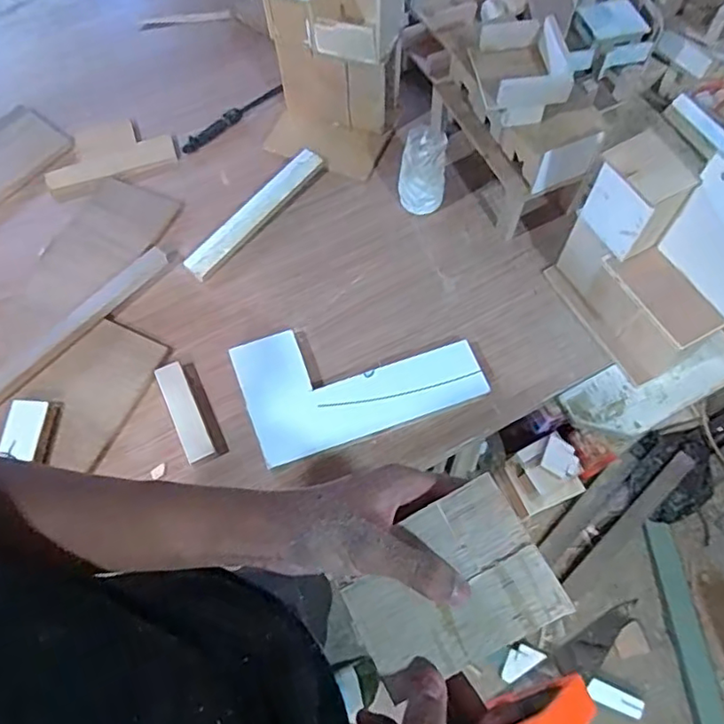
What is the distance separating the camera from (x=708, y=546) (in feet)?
4.446

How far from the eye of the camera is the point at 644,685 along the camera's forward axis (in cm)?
122.7

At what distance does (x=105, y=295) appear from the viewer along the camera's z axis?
0.802 metres

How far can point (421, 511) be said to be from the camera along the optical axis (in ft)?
1.145

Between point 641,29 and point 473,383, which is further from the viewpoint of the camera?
point 641,29

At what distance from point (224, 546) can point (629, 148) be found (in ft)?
1.843

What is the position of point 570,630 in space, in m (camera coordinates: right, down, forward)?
(0.453, 0.584, 1.287)

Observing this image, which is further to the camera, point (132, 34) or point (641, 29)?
point (132, 34)

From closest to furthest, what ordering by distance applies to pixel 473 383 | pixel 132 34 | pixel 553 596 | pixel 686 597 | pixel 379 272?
pixel 553 596 → pixel 473 383 → pixel 379 272 → pixel 132 34 → pixel 686 597

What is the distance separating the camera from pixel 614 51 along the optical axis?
0.849 m

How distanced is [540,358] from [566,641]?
0.834 meters

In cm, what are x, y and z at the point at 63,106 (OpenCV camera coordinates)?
(-50.8, -43.6, 100.6)

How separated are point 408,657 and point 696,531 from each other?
1.278 metres

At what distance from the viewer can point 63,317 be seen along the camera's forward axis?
790 mm

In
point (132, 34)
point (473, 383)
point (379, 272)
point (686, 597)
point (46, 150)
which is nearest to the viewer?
point (473, 383)

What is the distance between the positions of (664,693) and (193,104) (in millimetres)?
1447

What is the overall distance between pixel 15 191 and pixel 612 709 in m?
1.444

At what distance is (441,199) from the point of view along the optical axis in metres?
0.846

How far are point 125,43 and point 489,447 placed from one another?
1.109 meters

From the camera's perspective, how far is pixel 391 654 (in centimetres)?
32.9

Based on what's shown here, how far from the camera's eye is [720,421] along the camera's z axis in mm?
1433

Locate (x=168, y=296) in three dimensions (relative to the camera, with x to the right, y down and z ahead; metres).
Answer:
(-0.269, -0.091, 0.821)

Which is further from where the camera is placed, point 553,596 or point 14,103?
point 14,103
